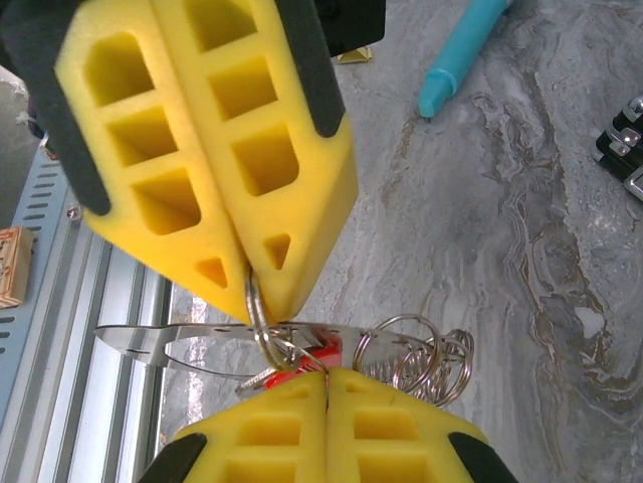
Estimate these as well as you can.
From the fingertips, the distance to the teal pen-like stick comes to 13.9 inches.
